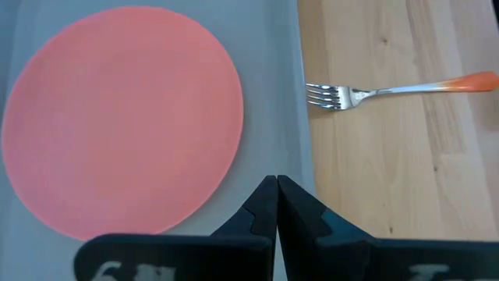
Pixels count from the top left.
Q1. Give the lateral move that would center the gripper on the large grey rectangular plastic tray at <253, 24>.
A1. 0.9 cm left

Q2. whats the distance to the fork at <337, 97> from the gripper fingers
1) 9.9 cm 2) 18.7 cm
A2. 2

Q3. I need the approach-axis distance from the fingertips to the large grey rectangular plastic tray at <253, 24>.
1) 45.5 cm 2) 22.2 cm 3) 93.2 cm
A3. 2

